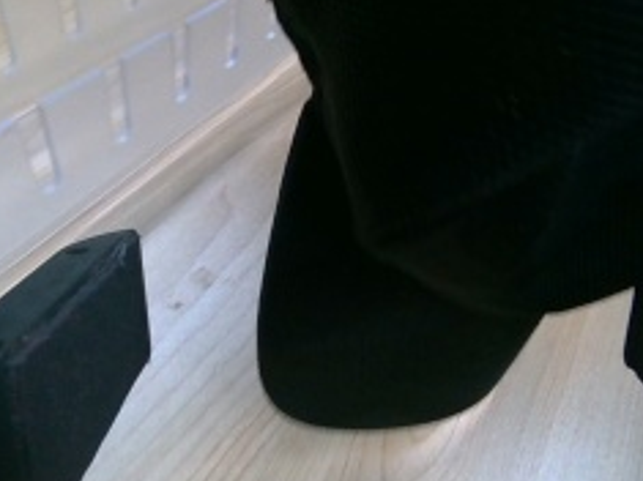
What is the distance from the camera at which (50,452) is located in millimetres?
71

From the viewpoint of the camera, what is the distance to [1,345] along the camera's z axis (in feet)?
0.215

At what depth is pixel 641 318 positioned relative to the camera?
0.310 feet

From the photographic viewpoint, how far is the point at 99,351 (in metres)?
0.083

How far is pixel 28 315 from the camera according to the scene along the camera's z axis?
71mm

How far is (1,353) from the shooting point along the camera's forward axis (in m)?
0.063

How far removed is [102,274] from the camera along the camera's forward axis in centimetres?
8.4

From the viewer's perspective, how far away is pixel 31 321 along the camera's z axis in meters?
0.070

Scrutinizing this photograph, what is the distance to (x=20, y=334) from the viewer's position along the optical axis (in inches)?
2.63
